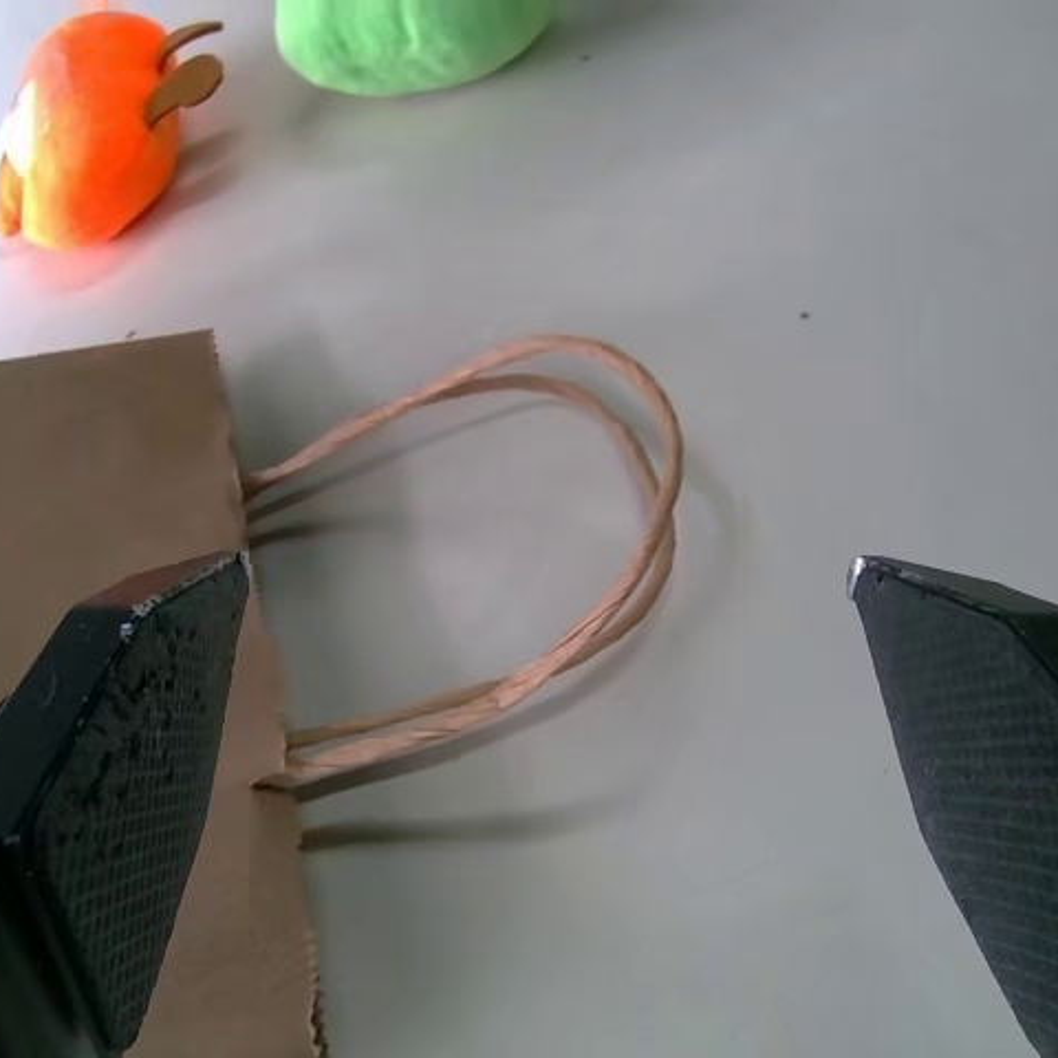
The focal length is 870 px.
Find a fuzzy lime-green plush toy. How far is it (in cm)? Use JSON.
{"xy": [351, 45], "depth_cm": 26.2}
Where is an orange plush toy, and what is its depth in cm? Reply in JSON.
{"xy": [91, 131], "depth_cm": 28.1}
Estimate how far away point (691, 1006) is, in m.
0.134
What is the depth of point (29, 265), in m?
0.318
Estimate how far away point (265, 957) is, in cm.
14.2
